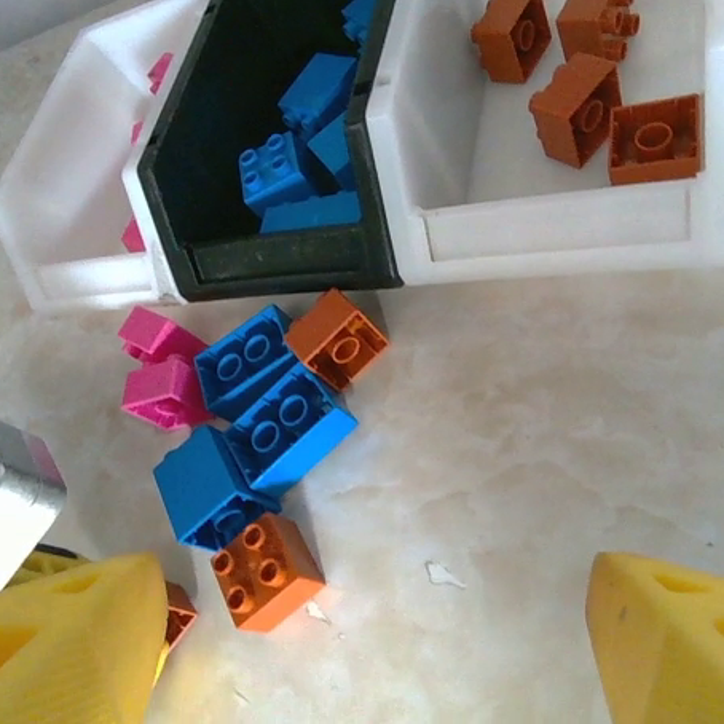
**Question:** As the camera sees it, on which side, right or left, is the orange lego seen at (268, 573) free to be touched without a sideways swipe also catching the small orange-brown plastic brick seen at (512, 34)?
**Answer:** Left

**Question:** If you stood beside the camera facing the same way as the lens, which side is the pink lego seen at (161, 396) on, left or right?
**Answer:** Left

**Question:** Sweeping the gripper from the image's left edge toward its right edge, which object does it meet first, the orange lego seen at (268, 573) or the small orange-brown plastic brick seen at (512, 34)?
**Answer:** The orange lego

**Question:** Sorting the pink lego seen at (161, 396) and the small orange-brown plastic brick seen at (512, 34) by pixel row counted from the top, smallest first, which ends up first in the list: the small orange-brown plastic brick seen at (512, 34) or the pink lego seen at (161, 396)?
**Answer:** The small orange-brown plastic brick

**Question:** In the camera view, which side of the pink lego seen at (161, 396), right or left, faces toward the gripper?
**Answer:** Right

